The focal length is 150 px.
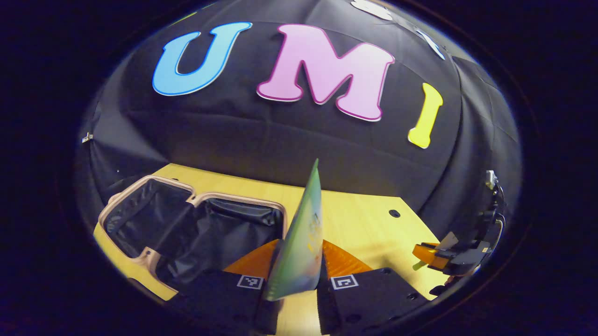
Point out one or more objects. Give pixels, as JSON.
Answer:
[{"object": "green tube", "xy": [301, 242]}]

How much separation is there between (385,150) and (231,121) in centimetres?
51.0

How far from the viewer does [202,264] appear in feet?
0.645

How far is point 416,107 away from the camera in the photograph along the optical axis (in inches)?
13.82

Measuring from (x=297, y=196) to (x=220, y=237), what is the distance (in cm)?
30.9

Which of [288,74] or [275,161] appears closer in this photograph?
[288,74]

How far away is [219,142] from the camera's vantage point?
429 millimetres

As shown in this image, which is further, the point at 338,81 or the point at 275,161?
the point at 275,161

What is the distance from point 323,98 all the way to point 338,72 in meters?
0.101

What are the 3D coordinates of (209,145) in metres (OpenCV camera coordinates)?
(-0.301, -0.096, 0.436)

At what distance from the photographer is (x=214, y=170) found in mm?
505

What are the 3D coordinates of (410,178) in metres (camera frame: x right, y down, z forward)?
(0.501, 0.036, 0.533)

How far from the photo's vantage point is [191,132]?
1.297ft

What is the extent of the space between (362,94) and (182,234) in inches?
23.78

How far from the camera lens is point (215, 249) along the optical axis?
24.4cm

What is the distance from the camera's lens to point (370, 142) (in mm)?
436

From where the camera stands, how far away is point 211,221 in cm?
30.9

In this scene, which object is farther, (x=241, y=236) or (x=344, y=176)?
(x=344, y=176)
